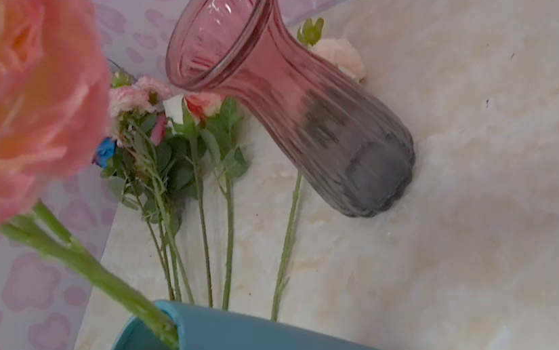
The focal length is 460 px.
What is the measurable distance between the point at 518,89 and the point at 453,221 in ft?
0.418

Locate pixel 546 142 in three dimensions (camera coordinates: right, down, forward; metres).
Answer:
(0.221, -0.026, 0.354)

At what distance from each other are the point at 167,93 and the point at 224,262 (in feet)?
0.975

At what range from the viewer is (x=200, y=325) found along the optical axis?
221mm

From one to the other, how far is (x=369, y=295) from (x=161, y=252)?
0.316 meters

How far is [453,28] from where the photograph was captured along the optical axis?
1.585ft

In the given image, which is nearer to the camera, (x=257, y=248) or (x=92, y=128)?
(x=92, y=128)

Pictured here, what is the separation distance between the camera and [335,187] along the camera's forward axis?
412mm

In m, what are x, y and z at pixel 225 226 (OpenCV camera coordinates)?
(-0.065, 0.065, 0.604)

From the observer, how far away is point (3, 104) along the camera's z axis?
0.334 ft

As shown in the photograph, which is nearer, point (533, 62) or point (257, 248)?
point (533, 62)

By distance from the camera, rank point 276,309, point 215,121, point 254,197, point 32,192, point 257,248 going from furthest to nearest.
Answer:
1. point 215,121
2. point 254,197
3. point 257,248
4. point 276,309
5. point 32,192

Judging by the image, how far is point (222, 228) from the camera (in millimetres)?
606

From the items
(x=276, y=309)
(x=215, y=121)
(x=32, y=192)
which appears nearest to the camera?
(x=32, y=192)

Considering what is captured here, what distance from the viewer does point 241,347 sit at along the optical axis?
0.229m

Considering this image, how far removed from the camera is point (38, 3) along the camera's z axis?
0.354ft

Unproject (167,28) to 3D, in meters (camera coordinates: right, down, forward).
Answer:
(-0.172, -0.215, 0.833)

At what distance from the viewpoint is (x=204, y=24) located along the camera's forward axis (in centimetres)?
37.4

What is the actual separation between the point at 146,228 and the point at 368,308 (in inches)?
17.42

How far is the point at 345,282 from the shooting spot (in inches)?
17.04

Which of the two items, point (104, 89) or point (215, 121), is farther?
point (215, 121)

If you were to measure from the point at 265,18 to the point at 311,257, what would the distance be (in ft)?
0.807

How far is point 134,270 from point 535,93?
0.580 metres
